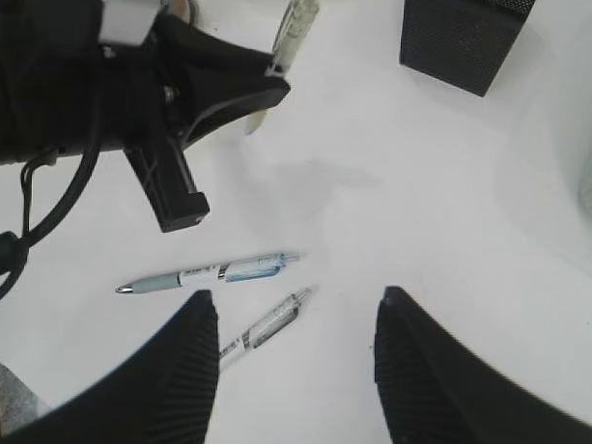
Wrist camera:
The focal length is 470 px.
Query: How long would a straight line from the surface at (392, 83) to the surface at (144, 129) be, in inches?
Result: 8.9 inches
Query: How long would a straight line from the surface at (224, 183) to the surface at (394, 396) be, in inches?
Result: 12.1 inches
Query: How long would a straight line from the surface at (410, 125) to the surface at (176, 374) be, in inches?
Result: 12.8 inches
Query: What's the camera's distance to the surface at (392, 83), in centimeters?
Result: 37.8 centimeters
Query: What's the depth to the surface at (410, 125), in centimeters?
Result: 37.1 centimeters
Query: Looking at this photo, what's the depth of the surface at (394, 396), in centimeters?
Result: 10.3 centimeters
